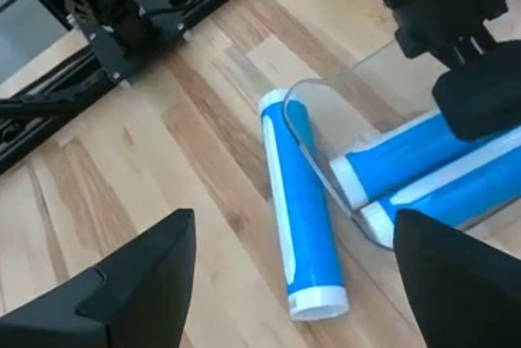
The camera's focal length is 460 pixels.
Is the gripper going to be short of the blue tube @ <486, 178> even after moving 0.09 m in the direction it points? Yep
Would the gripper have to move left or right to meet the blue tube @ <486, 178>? Should be right.
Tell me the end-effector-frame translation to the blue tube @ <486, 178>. The gripper should go 0.168 m right, 0.090 m down and 0.222 m forward.
